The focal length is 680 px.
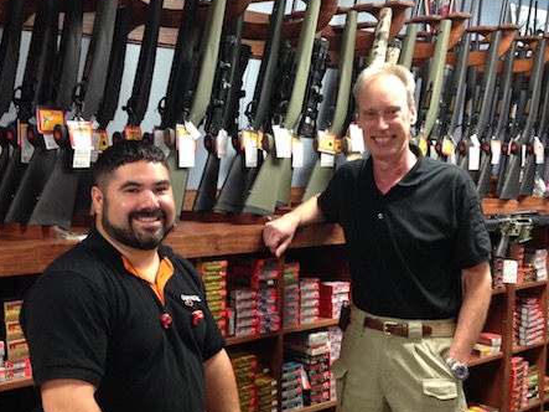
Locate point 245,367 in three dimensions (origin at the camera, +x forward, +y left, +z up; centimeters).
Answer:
(243, 10, -58)

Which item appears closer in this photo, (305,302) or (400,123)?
(400,123)

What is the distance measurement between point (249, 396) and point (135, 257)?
3.19 ft

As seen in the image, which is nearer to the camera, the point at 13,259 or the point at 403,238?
the point at 13,259

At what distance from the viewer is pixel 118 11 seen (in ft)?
7.69

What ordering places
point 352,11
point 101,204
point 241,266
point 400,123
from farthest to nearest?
1. point 352,11
2. point 241,266
3. point 400,123
4. point 101,204

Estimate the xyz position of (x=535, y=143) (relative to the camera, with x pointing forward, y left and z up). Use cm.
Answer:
(403, -155, 37)

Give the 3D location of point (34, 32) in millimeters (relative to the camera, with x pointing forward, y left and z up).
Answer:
(2159, 765, 550)

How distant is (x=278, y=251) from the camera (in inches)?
91.4

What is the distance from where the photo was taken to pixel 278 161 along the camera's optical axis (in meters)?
2.61

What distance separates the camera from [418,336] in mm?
2154

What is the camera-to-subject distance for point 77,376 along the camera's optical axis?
4.55ft

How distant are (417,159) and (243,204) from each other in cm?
65

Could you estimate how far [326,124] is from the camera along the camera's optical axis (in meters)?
3.04

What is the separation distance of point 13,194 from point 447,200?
1.35m

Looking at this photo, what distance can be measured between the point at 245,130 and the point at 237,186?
0.69 feet

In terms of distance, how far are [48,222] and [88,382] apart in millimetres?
692

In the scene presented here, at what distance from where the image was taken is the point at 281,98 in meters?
2.67

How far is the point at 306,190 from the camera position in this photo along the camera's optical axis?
2.77 m

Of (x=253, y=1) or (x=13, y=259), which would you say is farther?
(x=253, y=1)

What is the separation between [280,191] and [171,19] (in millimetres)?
799

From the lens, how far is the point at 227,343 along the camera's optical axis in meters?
2.35

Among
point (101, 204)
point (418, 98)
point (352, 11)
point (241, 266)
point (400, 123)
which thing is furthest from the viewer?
point (418, 98)
